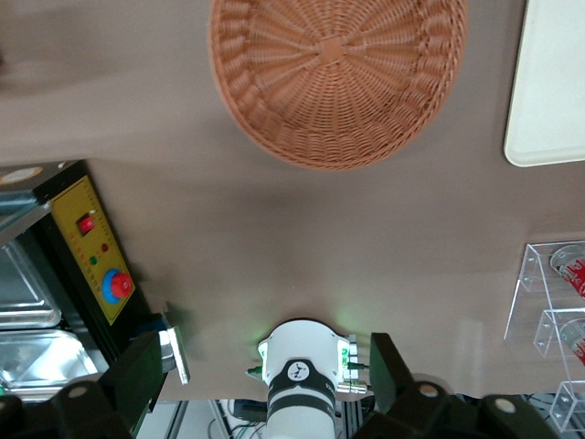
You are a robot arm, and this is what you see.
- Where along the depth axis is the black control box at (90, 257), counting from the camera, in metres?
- 0.542 metres.
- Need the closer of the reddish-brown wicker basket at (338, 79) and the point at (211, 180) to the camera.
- The reddish-brown wicker basket at (338, 79).
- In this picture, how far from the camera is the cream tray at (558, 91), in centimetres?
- 46.5 centimetres.
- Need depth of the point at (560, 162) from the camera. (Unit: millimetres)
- 509 millimetres.
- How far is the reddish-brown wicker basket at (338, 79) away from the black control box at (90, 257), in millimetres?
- 449 millimetres.
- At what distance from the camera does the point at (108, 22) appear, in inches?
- 17.9 inches.
